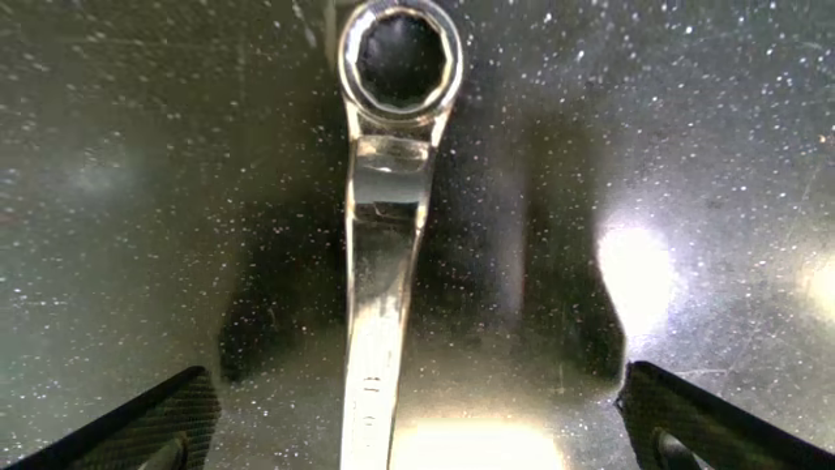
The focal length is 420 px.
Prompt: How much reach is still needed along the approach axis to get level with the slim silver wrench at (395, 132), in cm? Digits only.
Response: 1.2

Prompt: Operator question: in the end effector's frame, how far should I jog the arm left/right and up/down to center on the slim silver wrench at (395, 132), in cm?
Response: left: 0.3, up: 5.6

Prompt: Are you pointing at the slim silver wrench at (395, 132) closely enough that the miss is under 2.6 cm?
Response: nope

